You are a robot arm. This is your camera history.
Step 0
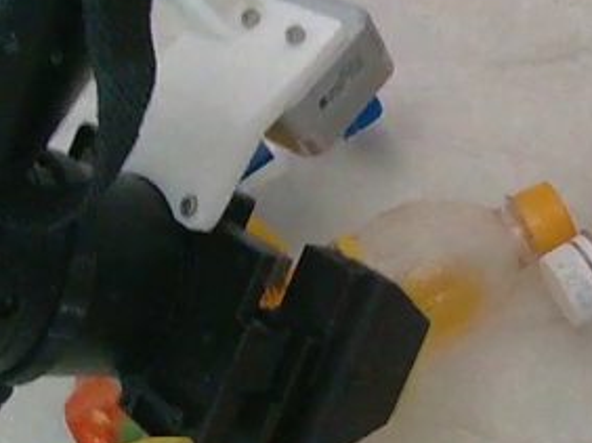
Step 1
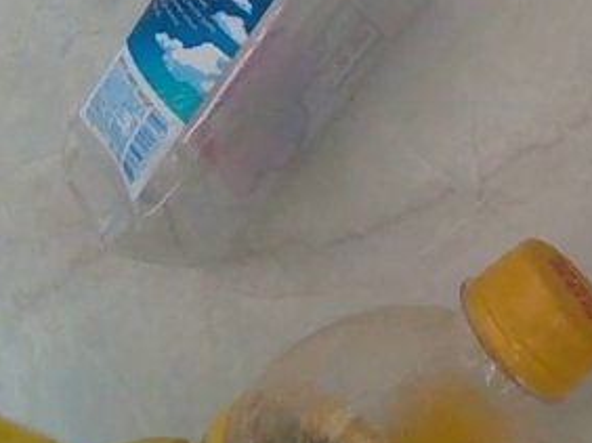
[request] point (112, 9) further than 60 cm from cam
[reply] No.
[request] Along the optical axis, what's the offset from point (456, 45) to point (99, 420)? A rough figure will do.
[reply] ~8 cm.
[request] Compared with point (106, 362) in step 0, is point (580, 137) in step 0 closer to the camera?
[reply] No.
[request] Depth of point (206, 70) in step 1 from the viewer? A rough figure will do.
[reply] ~22 cm.
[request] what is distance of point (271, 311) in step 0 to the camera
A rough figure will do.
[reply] ~23 cm.
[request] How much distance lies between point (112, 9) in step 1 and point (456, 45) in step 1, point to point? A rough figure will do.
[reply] ~17 cm.
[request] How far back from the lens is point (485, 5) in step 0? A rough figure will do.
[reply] ~42 cm.
